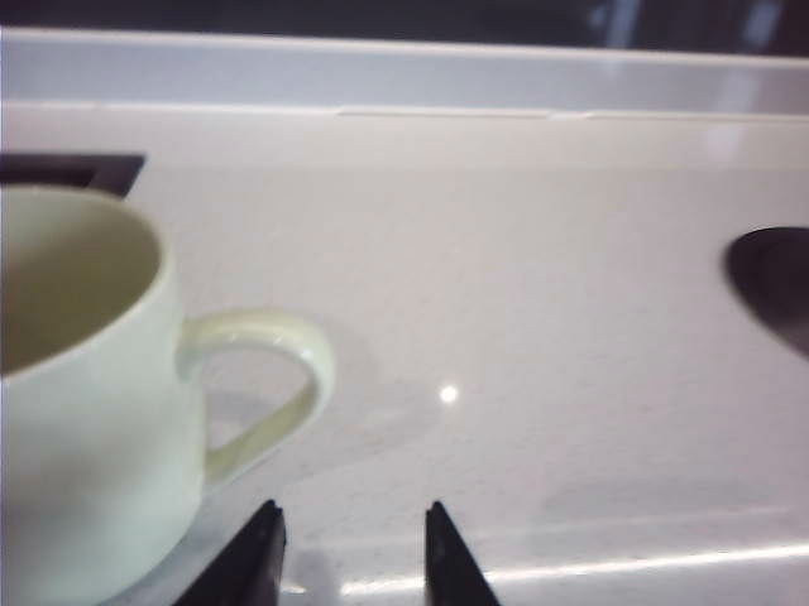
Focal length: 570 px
<question>Would shifting the mug at x=110, y=467 to the left, in the camera's view, reduce its clearance from the handle at x=276, y=331?
a. no
b. yes</question>
<answer>a. no</answer>
<question>Were this image turned on its side clockwise, would the mug at x=110, y=467 be shown below or above the handle at x=276, y=331?
a. above
b. below</question>
<answer>a. above</answer>
